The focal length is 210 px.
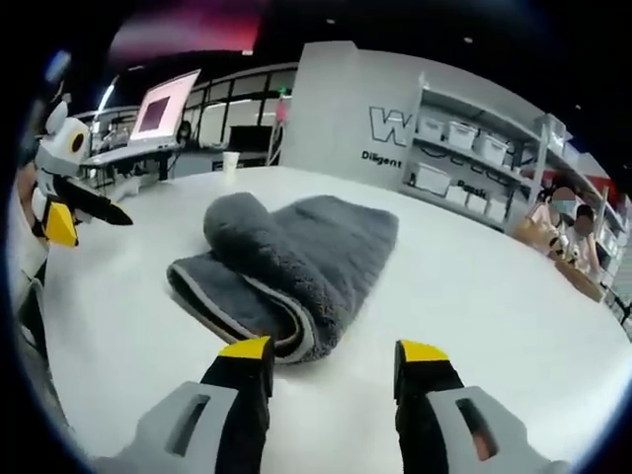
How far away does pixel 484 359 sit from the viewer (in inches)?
5.76

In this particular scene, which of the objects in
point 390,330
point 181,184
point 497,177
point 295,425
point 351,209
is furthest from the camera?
point 497,177

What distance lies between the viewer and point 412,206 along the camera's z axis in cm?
76.0

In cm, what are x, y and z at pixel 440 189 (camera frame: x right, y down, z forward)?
(123.8, -62.5, 200.5)

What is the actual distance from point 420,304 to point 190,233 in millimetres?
332

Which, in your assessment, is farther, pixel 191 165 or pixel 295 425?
pixel 191 165

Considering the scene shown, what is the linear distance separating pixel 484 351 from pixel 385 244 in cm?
20.0

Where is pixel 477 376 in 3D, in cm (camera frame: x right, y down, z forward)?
(13.8, 12.1, 12.8)

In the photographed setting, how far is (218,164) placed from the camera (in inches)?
78.56

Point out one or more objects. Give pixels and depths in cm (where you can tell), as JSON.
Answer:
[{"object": "lit monitor", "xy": [162, 107]}, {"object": "towel", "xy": [286, 255], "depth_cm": 16.9}, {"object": "paper cup", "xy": [229, 162], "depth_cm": 73.8}]

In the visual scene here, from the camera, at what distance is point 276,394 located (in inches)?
4.26

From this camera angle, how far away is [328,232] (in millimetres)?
280

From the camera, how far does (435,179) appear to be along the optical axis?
6.500ft

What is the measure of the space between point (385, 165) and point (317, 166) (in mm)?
909

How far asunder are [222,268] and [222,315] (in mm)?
60

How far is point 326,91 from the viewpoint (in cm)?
224.6

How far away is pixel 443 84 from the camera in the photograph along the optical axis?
1.770 m

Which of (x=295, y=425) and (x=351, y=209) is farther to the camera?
(x=351, y=209)
